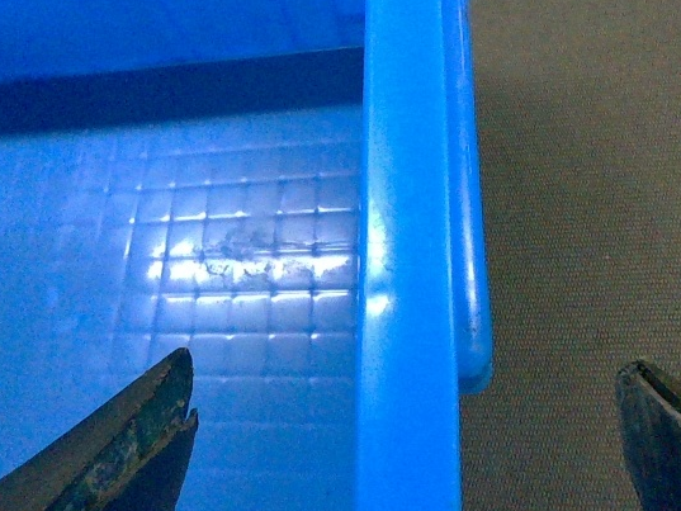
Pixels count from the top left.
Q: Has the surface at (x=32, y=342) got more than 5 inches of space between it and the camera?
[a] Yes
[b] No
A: [a]
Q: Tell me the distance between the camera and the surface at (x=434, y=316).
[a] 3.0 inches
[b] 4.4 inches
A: [a]
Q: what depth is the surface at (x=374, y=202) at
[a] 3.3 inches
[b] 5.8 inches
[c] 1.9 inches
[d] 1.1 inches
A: [a]
